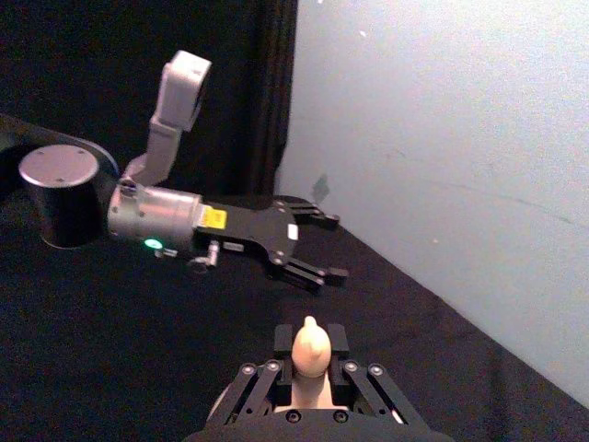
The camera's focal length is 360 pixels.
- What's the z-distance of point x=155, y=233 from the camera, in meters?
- 0.328 m
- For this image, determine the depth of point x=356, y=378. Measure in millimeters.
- 127 mm
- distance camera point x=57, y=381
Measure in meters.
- 0.320 m
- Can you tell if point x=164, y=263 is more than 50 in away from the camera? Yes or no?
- No
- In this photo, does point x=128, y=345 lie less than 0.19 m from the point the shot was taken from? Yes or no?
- No
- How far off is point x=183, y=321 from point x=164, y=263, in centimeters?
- 13.9 cm
